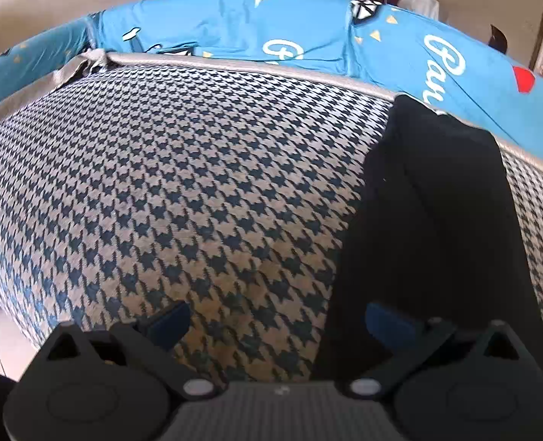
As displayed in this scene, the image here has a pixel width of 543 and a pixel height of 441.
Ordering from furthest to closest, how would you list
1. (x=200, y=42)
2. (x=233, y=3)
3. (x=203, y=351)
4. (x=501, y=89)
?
(x=200, y=42) > (x=233, y=3) > (x=501, y=89) > (x=203, y=351)

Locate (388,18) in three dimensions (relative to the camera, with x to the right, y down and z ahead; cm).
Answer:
(20.2, -36.5, 37.7)

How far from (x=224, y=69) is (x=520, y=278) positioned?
22.43 inches

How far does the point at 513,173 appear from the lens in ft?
1.02

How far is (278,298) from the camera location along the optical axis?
17.7 cm

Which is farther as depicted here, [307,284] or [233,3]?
[233,3]

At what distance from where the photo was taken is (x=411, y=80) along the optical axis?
0.41 m

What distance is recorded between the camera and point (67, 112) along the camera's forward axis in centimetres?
39.0

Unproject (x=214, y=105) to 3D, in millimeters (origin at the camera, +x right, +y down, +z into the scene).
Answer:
(-81, -163, 374)

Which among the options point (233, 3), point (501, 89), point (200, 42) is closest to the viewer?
point (501, 89)

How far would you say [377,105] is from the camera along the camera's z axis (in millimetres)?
397

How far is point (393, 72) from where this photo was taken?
0.42 m

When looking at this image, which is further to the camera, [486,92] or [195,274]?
[486,92]

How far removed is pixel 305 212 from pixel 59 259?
0.21 m

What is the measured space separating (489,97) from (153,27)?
73.9 cm

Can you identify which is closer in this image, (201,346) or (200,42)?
(201,346)

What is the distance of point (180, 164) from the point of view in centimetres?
27.7

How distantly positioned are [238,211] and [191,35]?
50.7cm

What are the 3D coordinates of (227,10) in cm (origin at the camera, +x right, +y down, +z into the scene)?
(-9.4, -43.5, 46.0)

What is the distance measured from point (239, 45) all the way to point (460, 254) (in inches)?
20.83

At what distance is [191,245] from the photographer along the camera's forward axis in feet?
0.67

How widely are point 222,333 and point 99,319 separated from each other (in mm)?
88

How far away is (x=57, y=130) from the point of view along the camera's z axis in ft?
1.13
